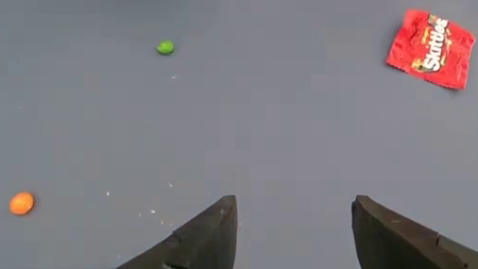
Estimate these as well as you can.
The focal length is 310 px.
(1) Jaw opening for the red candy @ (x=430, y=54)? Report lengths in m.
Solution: ~0.073 metres
